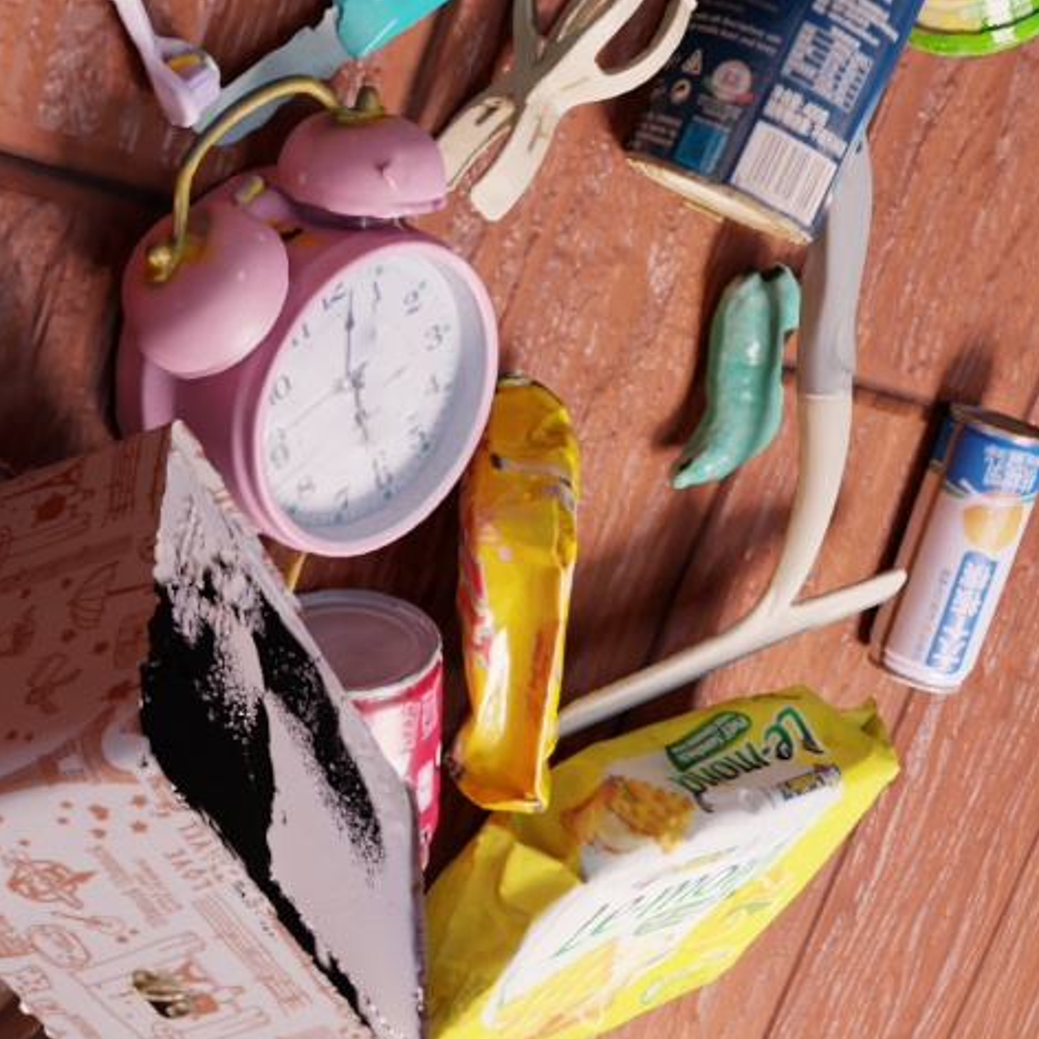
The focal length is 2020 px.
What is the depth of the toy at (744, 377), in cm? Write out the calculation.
Opposite edges: (774, 265), (719, 480)
Actual size: about 9.0 cm
Size in the image = sqrt((774 - 719)^2 + (480 - 265)^2) = 222 px
Distance = focal length * actual size / size in the image = 2020 * 9.0 / 222 = 81.9 cm
